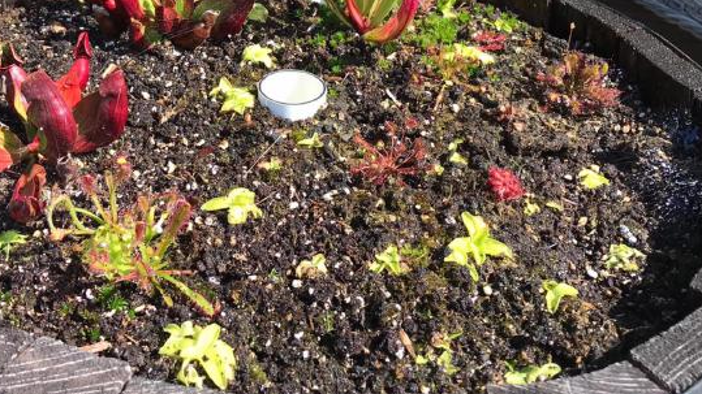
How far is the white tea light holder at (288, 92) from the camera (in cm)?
66.2
